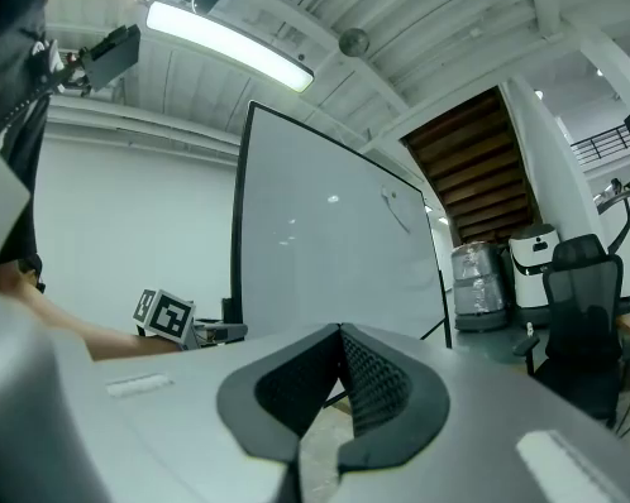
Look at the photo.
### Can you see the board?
Yes.

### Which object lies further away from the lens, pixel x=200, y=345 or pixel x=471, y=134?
Pixel x=471, y=134.

